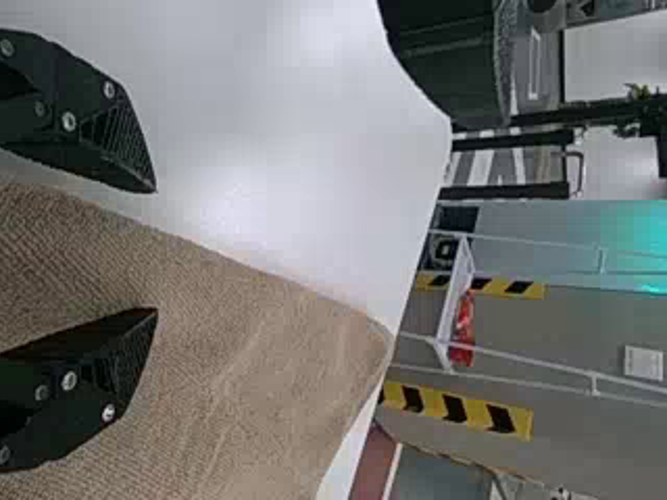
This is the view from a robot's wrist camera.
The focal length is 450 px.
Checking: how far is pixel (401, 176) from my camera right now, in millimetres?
About 520 mm.

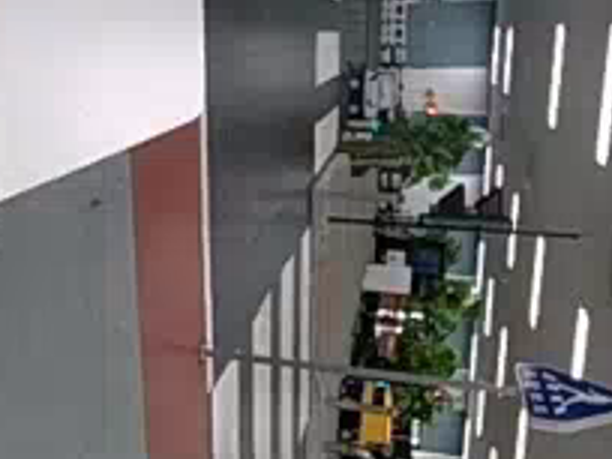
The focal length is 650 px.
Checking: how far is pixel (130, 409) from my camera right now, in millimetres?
About 2525 mm.

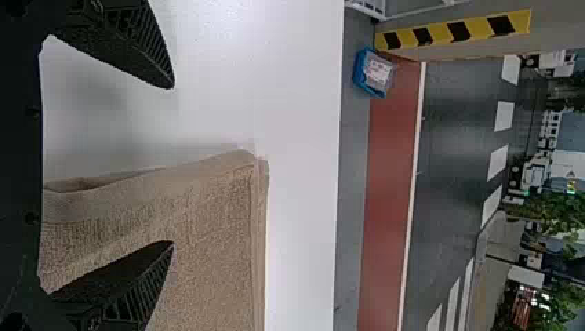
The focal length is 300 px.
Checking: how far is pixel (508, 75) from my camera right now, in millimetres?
About 5819 mm.

